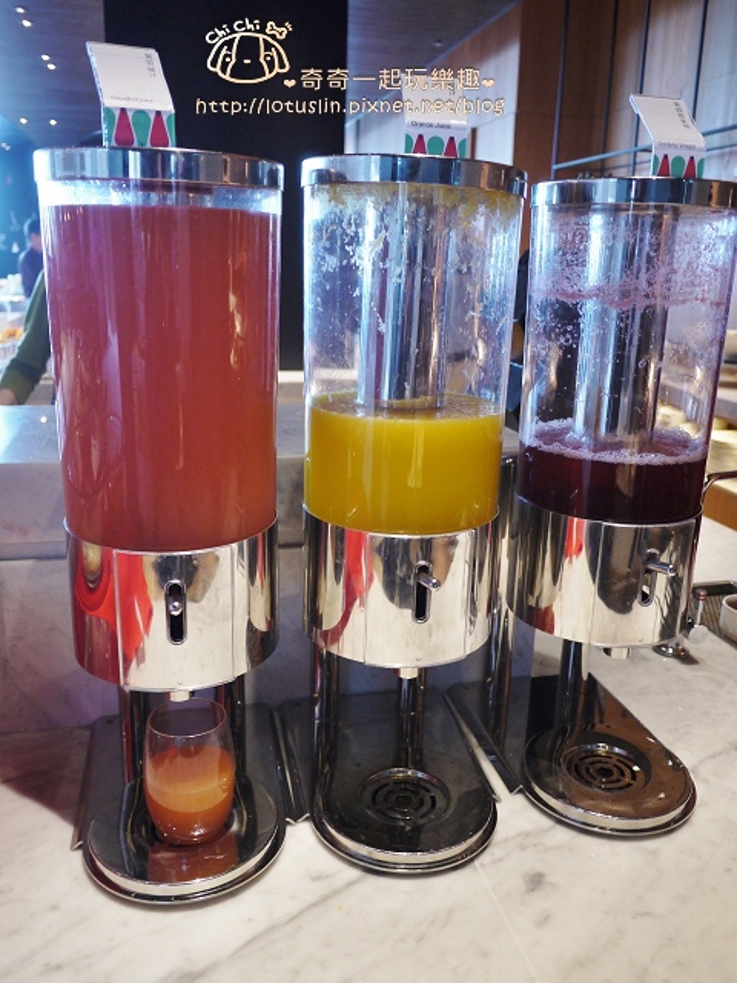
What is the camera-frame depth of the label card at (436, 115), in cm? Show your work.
Edges: (444, 71), (444, 156)
Actual size across the line of sight ≈ 7.4 cm
Apparent size = 156 − 71 = 85 px
Focal length ≈ 800 px
Depth = focal length × actual size ÷ apparent size = 800 × 7.4 ÷ 85 = 69.6 cm
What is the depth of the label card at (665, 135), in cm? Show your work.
Edges: (659, 96), (683, 178)
Actual size across the line of sight ≈ 7.8 cm
Apparent size = √((683 − 659)² + (178 − 96)²) = 85 px
Depth = focal length × actual size ÷ apparent size = 800 × 7.8 ÷ 85 = 73.4 cm
